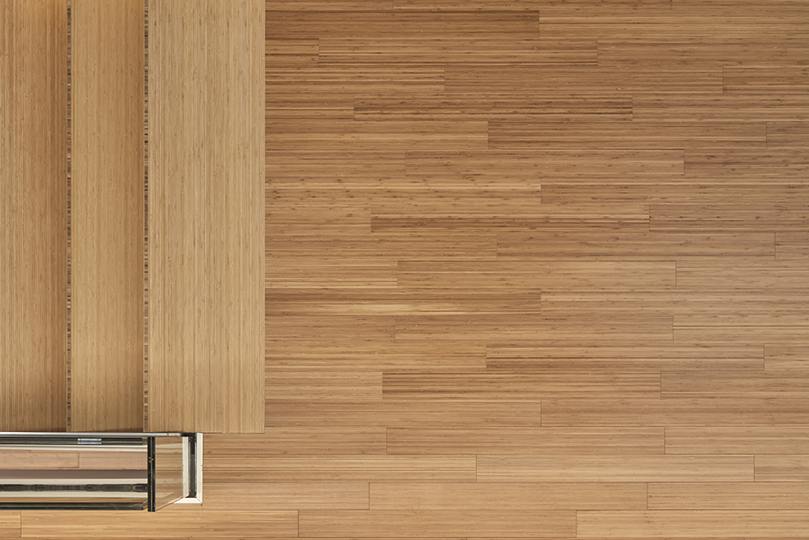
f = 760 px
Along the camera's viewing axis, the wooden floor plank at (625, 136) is 2.64 m out.
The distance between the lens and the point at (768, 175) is 2.65 m.
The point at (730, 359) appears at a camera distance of 2.64 m.
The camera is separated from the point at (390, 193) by 2.64 m.
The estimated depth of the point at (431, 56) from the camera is 2.64 m.
